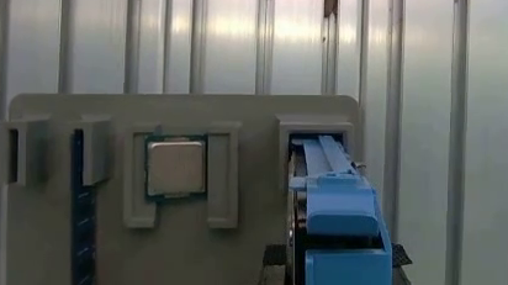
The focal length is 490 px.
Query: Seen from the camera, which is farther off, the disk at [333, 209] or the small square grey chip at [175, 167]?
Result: small square grey chip
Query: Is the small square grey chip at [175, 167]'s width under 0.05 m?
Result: yes
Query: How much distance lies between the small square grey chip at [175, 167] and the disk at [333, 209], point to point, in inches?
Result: 6.8
